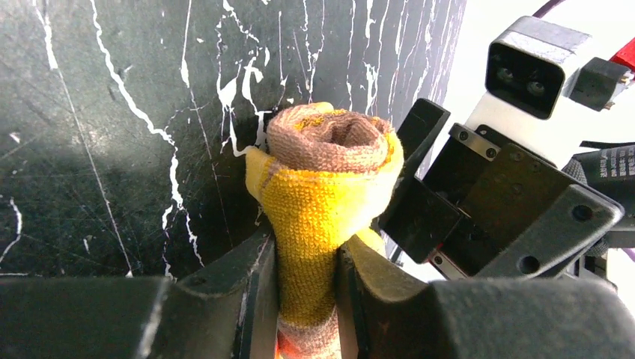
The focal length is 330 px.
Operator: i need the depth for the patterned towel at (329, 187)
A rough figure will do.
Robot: About 100 mm from the camera.
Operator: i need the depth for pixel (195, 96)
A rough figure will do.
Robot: About 99 mm from the camera.
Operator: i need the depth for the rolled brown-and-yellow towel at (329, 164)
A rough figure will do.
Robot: About 102 mm from the camera.
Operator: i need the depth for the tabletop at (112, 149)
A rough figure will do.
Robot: About 81 mm from the camera.
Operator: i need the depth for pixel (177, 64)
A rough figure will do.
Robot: About 91 mm from the camera.
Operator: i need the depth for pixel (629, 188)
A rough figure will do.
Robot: About 192 mm from the camera.
